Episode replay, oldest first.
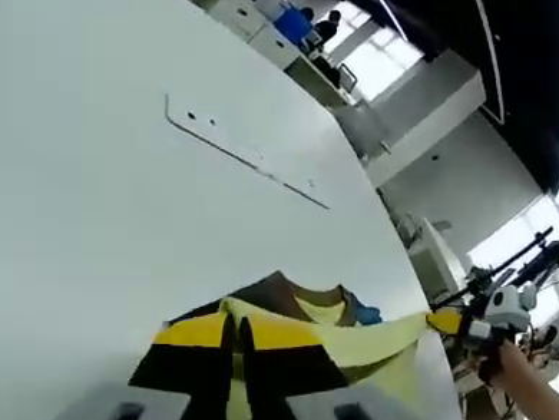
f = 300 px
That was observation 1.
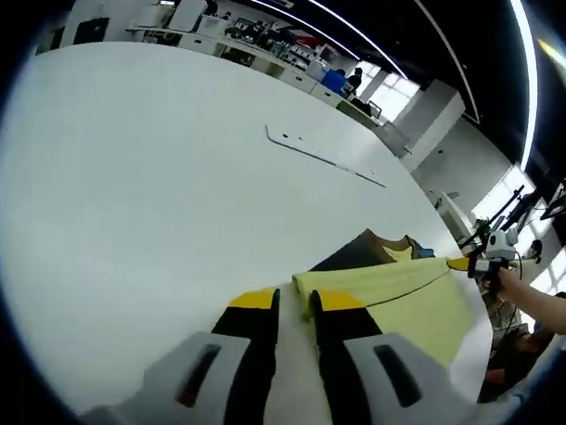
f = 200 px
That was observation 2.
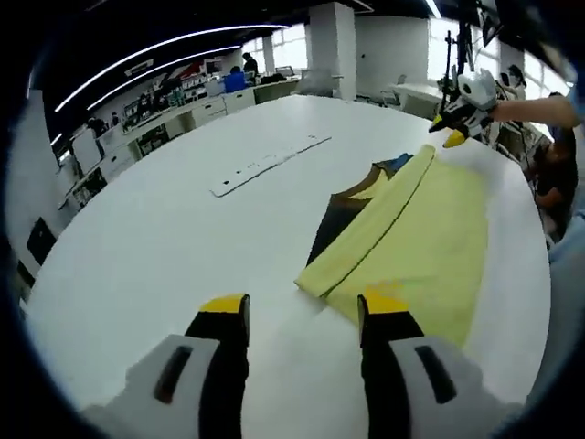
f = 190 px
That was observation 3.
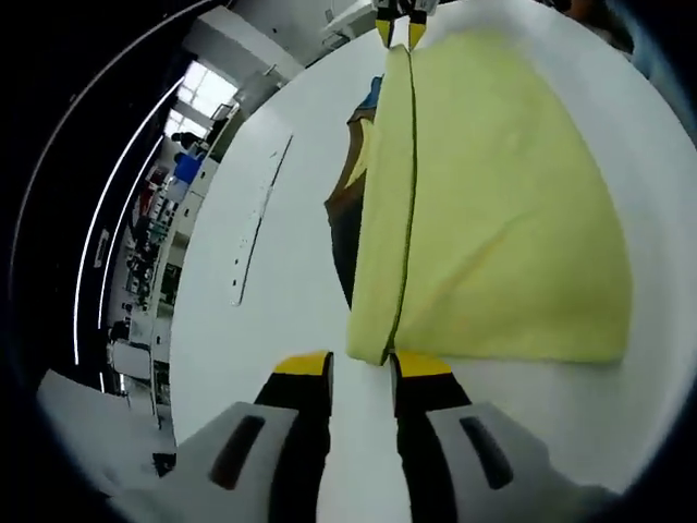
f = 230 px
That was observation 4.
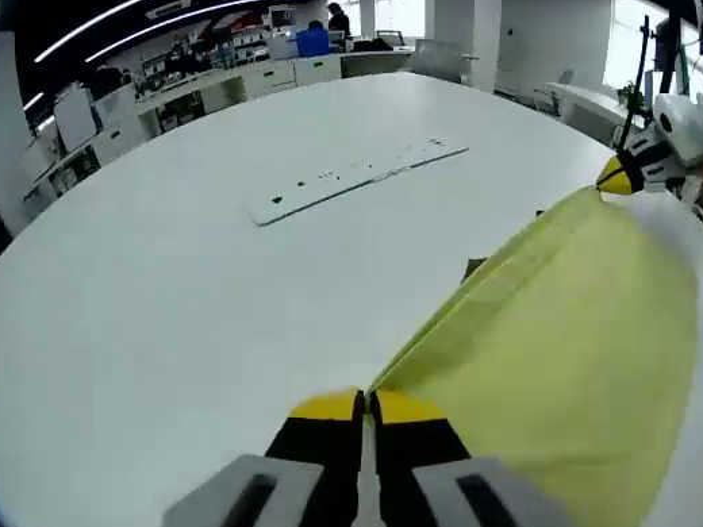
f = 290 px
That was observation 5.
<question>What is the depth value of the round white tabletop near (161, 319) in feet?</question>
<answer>around 0.6 ft</answer>
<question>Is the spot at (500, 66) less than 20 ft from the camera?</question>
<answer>yes</answer>
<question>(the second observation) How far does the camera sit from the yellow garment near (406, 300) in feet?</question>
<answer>around 0.5 ft</answer>
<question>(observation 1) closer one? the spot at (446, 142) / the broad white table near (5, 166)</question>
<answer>the broad white table near (5, 166)</answer>
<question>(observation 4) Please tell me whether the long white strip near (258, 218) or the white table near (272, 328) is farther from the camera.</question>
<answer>the long white strip</answer>
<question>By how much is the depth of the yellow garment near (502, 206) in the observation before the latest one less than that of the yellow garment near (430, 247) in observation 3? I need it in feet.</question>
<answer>0.2 ft</answer>
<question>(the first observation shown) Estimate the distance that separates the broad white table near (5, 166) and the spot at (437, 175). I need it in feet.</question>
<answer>around 17.3 ft</answer>
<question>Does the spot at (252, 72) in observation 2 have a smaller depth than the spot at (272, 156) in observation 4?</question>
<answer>no</answer>
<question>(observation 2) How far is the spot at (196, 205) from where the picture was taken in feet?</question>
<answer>around 0.5 ft</answer>
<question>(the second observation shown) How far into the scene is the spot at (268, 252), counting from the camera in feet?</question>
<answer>around 0.5 ft</answer>
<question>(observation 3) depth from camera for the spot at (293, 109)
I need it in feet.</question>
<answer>around 2.2 ft</answer>
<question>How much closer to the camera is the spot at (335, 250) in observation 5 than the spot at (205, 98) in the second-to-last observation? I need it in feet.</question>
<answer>10.2 ft</answer>
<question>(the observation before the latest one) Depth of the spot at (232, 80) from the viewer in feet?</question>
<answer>around 9.5 ft</answer>
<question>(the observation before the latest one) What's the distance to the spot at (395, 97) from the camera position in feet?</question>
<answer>around 0.6 ft</answer>
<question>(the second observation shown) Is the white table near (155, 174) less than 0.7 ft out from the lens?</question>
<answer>yes</answer>
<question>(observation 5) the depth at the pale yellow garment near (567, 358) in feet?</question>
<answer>around 0.4 ft</answer>
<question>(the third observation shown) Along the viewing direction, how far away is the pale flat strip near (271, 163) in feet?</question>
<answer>around 1.1 ft</answer>
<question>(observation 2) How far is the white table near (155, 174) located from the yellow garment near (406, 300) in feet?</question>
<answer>around 0.9 ft</answer>
